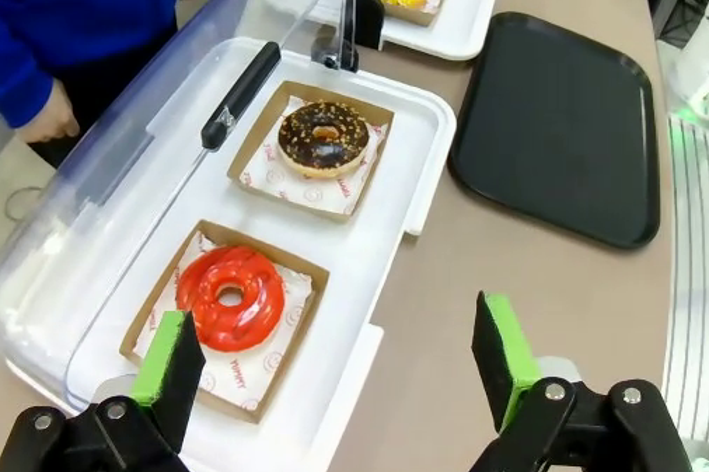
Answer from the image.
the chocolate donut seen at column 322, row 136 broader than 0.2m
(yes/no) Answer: No
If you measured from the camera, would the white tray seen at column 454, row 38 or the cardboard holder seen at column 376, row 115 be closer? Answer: The cardboard holder sits closer.
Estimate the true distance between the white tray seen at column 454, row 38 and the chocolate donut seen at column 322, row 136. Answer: I get 0.268m.
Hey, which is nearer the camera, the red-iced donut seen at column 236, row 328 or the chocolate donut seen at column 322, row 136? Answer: The red-iced donut, it seems.
